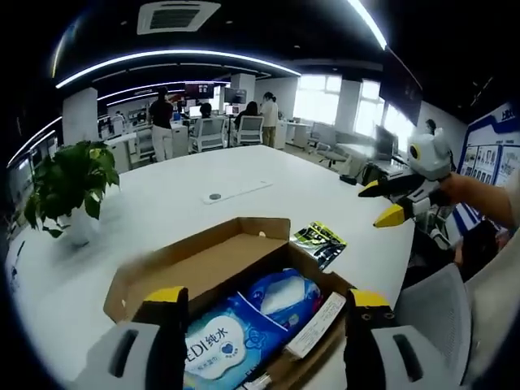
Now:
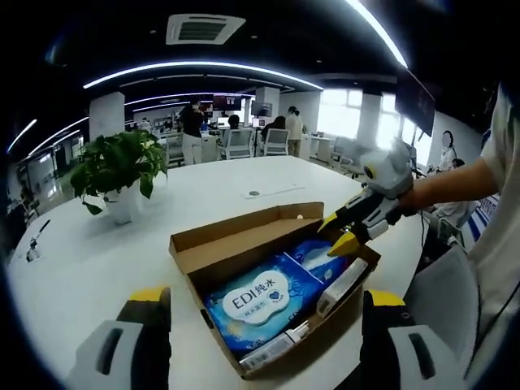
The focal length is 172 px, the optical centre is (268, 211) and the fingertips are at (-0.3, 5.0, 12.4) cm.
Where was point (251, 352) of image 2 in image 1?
out of view
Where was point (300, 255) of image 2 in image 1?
[259, 293]
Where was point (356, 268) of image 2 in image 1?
[329, 309]
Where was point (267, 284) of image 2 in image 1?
[219, 335]
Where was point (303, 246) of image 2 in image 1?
[261, 282]
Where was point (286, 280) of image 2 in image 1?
[241, 329]
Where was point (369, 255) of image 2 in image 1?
[347, 290]
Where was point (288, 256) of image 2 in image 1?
[243, 298]
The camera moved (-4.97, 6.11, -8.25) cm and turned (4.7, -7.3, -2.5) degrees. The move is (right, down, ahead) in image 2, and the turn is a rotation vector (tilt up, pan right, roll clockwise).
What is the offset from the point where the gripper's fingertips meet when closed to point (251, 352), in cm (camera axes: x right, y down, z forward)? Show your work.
Match in image 1: out of view, so can't triangulate
Estimated depth ≈ 16.9 cm
Right of the camera ≈ -2.2 cm
Down from the camera ≈ 18.5 cm
From the fingertips = (right, down, depth) − fingertips = (-2.2, 18.5, 16.9) − (-0.3, 5.0, 12.4) = (-1.9, 13.5, 4.5) cm
Between the fingers? no
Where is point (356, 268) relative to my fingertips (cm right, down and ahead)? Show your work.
Match in image 1: (329, 309)
Lens distortion: too large to triangulate
Estimated depth ≈ 26.6 cm
Right of the camera ≈ 15.8 cm
Down from the camera ≈ 10.2 cm
From the fingertips = (right, down, depth) − fingertips = (15.8, 10.2, 26.6) − (-0.3, 5.0, 12.4) = (16.1, 5.2, 14.2) cm
Between the fingers? no
